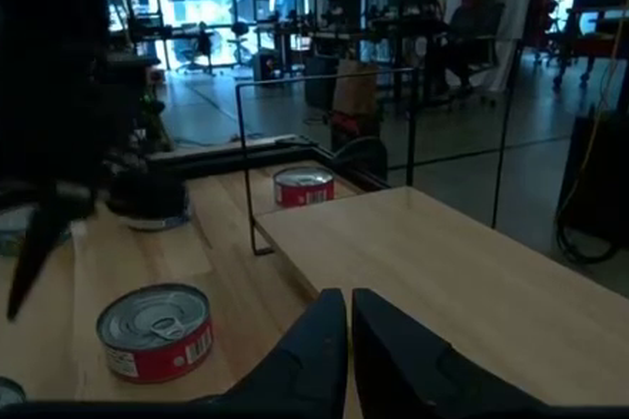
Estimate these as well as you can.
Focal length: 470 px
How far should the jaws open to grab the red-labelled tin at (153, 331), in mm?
77 mm
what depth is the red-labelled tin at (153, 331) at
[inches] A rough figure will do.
13 in
